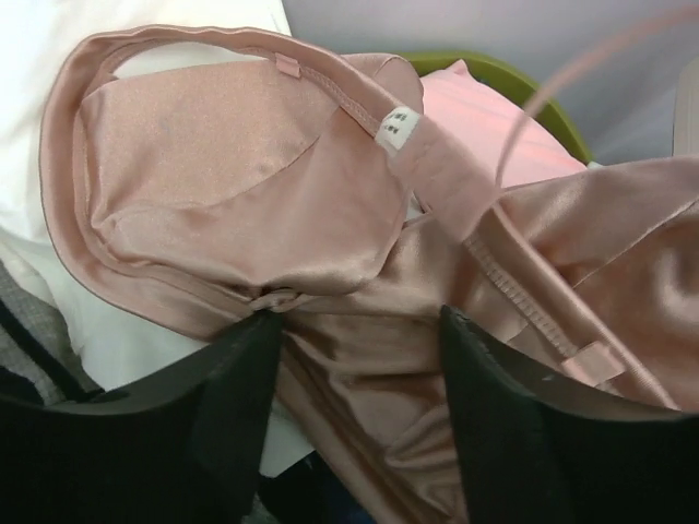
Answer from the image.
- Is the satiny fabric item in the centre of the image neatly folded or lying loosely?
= The satiny fabric item is lying loosely, with creases and twisted bands.
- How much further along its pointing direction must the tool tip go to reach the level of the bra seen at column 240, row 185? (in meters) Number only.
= 0.034
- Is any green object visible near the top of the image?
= Yes, a green curved edge
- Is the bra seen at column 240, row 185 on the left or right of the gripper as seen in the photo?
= left
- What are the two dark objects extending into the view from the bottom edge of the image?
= The gripper's fingers
